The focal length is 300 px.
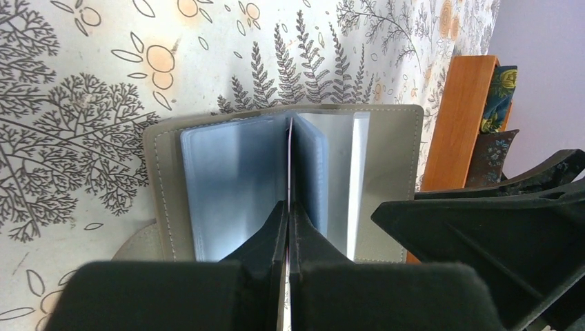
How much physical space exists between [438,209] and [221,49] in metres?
0.131

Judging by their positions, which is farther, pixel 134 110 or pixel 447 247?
pixel 447 247

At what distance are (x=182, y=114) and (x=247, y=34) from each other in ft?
0.163

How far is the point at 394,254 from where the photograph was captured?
0.191 metres

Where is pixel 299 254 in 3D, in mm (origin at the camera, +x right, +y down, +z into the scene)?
(1, 23, 81)

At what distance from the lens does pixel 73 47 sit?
0.093m

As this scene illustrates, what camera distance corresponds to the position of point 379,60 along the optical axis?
0.237 metres

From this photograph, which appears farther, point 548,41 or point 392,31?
point 548,41

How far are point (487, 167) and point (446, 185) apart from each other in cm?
4.9

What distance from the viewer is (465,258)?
14.7 cm

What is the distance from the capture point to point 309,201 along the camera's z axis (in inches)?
5.21

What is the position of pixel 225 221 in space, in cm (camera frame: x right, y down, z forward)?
(-3.3, 2.5, 14.3)

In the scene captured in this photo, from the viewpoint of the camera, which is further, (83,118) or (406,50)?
(406,50)

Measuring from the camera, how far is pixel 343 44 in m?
0.197

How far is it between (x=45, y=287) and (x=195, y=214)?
0.182 ft

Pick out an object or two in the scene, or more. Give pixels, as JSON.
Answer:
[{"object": "thin whitish credit card", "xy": [290, 148]}]

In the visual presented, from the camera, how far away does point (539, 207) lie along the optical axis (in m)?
0.135

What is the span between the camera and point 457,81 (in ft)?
1.200
